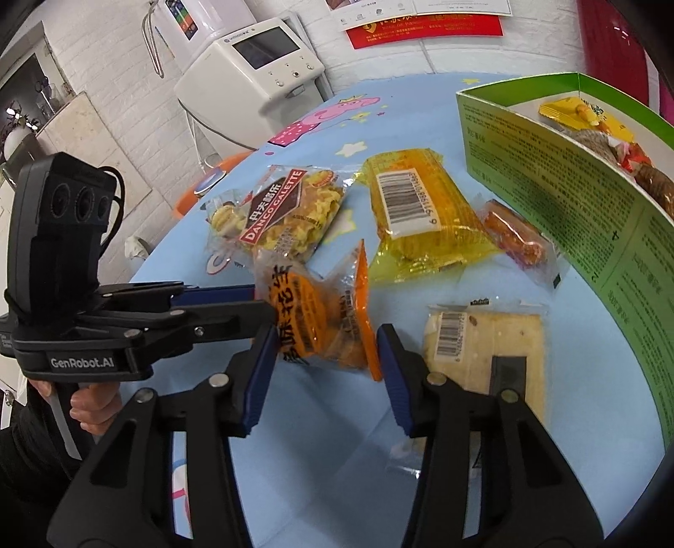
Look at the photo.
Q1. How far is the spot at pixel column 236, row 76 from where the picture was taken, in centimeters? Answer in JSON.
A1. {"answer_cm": 45.1}

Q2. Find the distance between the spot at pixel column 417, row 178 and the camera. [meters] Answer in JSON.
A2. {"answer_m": 0.134}

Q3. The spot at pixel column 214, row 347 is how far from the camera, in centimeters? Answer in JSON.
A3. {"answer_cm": 17.1}

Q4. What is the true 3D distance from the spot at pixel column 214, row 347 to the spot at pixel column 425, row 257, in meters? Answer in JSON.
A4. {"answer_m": 0.154}

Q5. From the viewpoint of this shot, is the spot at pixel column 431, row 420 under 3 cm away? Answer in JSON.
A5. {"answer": false}

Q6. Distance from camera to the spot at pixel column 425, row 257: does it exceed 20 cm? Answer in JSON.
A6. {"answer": false}

